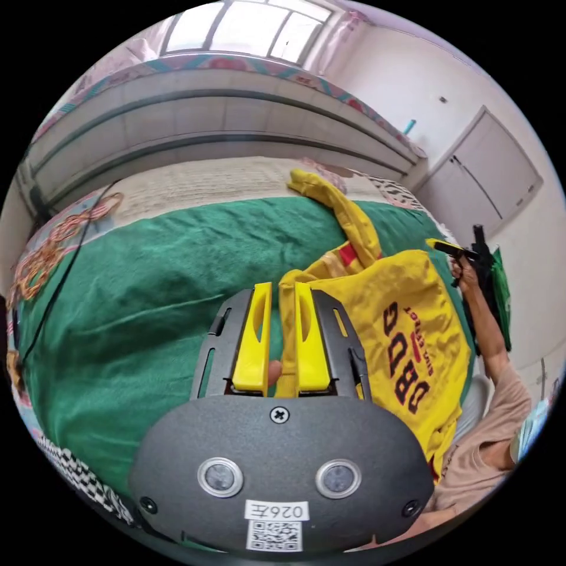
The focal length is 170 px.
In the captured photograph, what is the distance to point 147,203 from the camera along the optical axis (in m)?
0.283

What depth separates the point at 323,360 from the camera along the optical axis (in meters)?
0.071

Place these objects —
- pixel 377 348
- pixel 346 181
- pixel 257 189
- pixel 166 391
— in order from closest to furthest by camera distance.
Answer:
pixel 166 391 < pixel 377 348 < pixel 257 189 < pixel 346 181

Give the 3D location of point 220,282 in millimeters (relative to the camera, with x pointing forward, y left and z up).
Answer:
(258, 106, 9)

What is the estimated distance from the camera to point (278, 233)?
0.323 meters

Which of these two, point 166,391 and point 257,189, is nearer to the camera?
point 166,391

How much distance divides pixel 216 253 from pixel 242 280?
0.066 meters

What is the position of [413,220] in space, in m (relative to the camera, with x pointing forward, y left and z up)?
(0.641, -0.638, 0.337)

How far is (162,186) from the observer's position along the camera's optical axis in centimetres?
31.4

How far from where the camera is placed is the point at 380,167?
5.174 ft

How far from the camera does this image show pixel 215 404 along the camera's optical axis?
4.7cm

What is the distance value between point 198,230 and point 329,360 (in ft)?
0.994

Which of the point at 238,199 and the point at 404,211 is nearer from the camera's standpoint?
the point at 238,199

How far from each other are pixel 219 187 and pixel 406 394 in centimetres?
70.3

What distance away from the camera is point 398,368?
309 mm

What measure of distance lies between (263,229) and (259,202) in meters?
0.082

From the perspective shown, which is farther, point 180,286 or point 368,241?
point 368,241

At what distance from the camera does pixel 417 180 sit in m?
1.819

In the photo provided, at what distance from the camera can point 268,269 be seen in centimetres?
29.2

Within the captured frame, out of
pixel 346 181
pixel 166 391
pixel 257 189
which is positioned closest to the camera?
pixel 166 391

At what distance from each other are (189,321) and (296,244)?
240 millimetres

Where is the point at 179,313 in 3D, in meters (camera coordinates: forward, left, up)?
(0.224, 0.164, -0.041)

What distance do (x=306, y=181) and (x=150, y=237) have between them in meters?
0.403
